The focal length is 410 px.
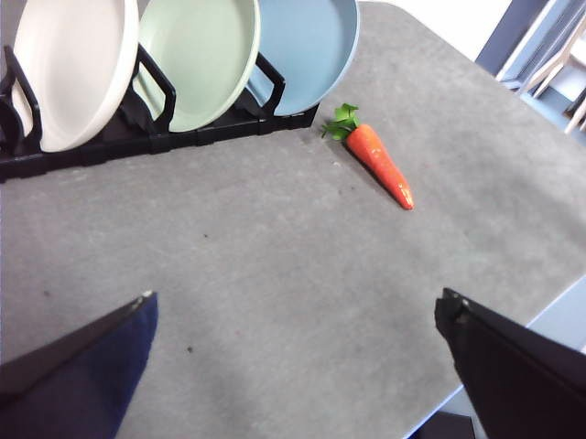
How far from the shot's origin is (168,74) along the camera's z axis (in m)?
0.51

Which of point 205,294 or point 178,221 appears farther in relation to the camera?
point 178,221

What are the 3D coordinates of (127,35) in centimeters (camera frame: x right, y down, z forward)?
(-14.9, -16.0, 36.2)

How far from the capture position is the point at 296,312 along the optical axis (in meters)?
0.40

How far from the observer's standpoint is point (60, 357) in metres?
0.09

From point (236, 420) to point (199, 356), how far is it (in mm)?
60

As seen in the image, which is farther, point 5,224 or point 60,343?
point 5,224

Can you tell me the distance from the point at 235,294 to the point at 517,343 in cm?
32.8

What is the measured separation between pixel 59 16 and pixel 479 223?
0.56m

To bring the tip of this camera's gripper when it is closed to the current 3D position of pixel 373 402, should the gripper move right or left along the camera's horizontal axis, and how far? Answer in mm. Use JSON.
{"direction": "right", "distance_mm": 64}

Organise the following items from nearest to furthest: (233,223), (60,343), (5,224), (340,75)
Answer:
(60,343), (5,224), (233,223), (340,75)

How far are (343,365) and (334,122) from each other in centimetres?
36.1

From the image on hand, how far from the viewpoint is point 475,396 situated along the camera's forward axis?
0.369ft

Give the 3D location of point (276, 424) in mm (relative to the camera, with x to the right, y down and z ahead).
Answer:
(-18, 163, 331)

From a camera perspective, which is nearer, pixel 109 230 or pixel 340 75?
pixel 109 230

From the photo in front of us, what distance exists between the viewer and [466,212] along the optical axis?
58.4cm

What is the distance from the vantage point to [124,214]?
427 millimetres

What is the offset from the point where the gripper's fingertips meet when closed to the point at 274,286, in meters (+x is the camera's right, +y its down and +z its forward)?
(-0.025, 0.040, 0.282)

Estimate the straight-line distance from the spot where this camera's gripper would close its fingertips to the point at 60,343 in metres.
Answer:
0.07

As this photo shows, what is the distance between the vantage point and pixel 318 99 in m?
0.52

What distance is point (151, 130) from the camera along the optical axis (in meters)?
0.49

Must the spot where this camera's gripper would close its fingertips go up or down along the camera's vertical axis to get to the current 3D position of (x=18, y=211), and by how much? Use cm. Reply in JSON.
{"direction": "up", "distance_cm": 3.5}

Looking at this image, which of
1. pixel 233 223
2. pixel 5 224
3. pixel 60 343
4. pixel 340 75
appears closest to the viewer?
pixel 60 343

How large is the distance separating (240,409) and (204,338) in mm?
67

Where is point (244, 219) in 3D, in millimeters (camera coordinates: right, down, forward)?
(-63, -1, 466)

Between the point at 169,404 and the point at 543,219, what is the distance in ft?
1.91

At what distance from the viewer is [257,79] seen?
1.855ft
